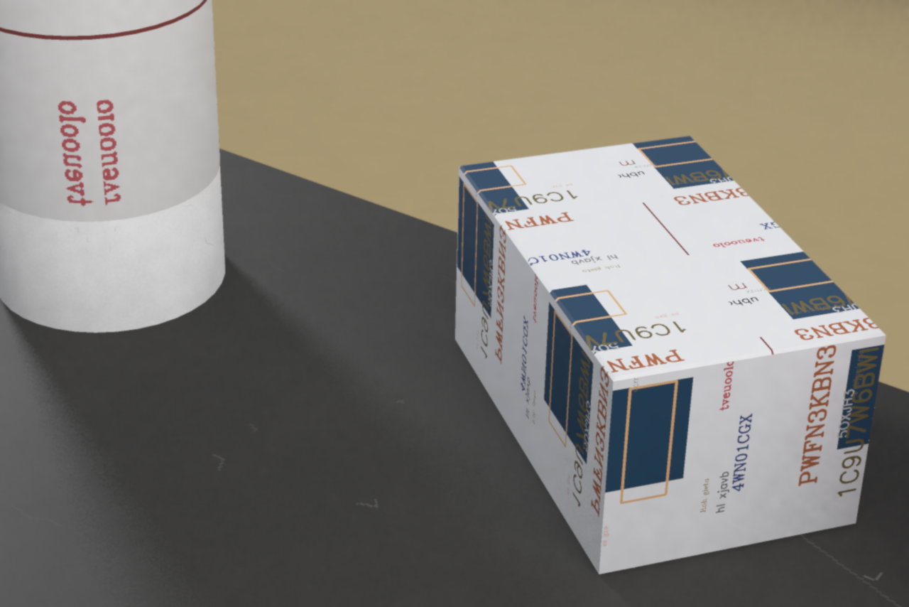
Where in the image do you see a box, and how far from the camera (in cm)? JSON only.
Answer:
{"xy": [662, 351], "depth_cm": 47.5}

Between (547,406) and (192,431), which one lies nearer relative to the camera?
(547,406)

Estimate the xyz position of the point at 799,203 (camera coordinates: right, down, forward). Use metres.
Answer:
(0.481, -0.139, 2.609)

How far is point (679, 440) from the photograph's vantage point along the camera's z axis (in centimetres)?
48.1

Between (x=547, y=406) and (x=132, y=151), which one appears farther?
(x=132, y=151)

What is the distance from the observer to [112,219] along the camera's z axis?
0.576 meters

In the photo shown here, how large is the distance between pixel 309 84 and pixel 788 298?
2.467 meters

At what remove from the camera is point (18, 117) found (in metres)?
0.562

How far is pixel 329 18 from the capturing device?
3.151 meters

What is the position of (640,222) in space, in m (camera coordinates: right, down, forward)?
(0.053, -0.023, 0.534)

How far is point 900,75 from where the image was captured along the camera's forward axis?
9.820 ft

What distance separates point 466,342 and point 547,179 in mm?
60

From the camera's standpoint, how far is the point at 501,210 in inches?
21.21

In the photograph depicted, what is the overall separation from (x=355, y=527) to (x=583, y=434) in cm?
7.0

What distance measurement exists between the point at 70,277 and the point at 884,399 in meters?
0.254

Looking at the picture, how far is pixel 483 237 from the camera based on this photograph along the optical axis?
550 millimetres

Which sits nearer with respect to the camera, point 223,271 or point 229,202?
point 223,271

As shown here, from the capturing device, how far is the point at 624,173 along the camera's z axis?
1.839ft
